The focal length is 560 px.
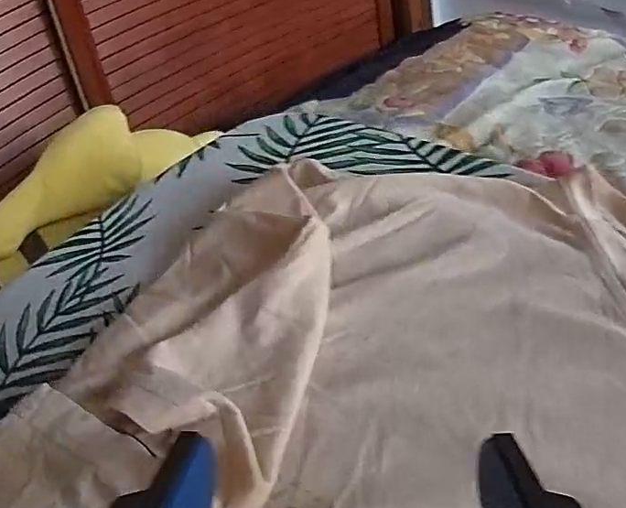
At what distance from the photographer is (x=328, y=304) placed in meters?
0.207

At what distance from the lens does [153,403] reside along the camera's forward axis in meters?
0.184

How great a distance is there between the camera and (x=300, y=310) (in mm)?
205

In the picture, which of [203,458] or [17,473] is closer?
[203,458]

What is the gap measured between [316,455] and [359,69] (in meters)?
1.009

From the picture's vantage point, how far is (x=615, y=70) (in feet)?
3.045

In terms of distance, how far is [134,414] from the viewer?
7.17 inches

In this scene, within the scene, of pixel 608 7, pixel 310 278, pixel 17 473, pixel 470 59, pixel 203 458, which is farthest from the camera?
pixel 608 7

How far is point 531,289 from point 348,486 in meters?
0.095

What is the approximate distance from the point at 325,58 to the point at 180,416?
3.452 ft

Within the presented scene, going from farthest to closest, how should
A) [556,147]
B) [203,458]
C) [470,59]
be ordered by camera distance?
[470,59] > [556,147] > [203,458]

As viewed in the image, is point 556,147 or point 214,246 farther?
point 556,147

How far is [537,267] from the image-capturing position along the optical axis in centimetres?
19.8

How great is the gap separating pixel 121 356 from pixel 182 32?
79.8 centimetres

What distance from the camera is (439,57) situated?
99.0 cm

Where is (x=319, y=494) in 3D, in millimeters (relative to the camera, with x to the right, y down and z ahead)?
(1, 67, 150)

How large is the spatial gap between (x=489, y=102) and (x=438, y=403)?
0.780 m

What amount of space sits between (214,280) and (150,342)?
0.126 ft

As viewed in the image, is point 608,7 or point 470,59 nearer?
point 470,59

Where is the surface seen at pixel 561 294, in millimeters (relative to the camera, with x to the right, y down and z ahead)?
(86, 13, 186)

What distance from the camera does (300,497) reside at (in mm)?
150

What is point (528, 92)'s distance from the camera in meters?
0.872

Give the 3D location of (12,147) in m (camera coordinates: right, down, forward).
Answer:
(-0.430, -0.159, 0.734)
